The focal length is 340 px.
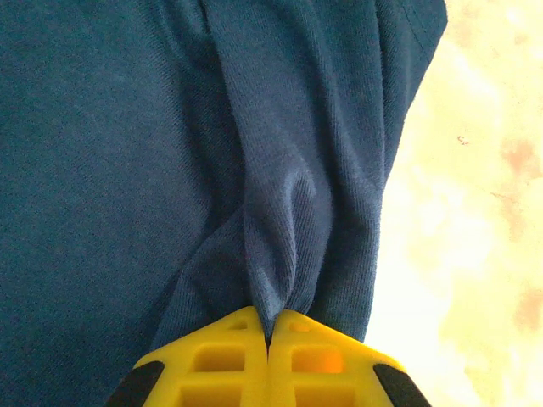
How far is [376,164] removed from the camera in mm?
101

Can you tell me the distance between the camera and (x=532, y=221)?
0.149m

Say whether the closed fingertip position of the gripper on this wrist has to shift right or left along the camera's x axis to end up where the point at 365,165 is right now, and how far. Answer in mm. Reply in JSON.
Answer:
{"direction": "right", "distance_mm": 29}

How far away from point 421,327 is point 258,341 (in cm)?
7.5

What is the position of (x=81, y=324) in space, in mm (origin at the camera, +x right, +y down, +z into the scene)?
(-45, 29, 81)

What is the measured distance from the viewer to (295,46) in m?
0.100

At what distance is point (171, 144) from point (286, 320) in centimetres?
5.7

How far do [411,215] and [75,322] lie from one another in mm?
114

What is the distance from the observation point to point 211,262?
3.50 inches

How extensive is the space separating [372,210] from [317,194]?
0.056 feet

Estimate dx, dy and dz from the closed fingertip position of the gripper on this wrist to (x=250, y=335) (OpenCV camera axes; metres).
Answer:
(-0.004, -0.005, -0.019)

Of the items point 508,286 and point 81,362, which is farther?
point 508,286

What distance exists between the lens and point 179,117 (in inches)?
3.77

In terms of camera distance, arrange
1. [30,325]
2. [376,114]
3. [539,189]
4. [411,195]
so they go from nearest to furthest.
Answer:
[30,325] → [376,114] → [411,195] → [539,189]

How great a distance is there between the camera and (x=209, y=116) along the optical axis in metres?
0.097

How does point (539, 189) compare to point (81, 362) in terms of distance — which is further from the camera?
point (539, 189)

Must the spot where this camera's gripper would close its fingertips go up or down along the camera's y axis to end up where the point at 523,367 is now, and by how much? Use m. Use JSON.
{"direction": "down", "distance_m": 0.030}

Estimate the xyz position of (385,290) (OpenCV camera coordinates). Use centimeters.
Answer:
(4.2, 2.9, 11.6)

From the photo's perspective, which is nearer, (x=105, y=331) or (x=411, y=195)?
(x=105, y=331)

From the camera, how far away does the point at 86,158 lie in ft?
0.280

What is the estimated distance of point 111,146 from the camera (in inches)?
3.46

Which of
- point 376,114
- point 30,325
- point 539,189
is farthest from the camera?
point 539,189

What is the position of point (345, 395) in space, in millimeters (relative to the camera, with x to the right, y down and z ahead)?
(14, 34, 59)

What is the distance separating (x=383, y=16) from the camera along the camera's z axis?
109 millimetres

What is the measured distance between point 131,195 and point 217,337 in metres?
0.042

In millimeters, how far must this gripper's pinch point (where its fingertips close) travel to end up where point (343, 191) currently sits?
44

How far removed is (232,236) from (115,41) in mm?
64
